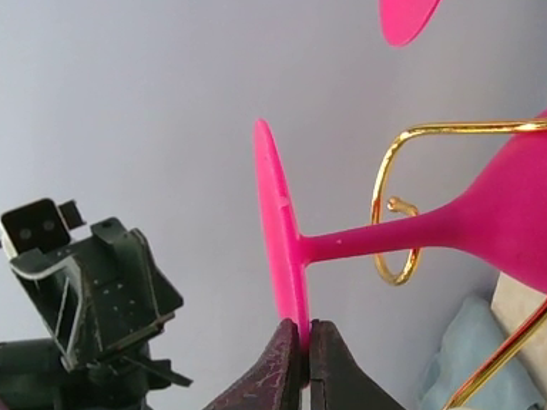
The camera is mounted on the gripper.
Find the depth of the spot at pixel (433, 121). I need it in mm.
711 millimetres

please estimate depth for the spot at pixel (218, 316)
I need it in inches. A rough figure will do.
29 inches

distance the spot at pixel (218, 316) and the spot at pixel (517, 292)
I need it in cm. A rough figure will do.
39 centimetres

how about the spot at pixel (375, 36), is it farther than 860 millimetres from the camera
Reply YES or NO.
NO

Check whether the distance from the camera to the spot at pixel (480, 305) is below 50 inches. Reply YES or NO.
YES

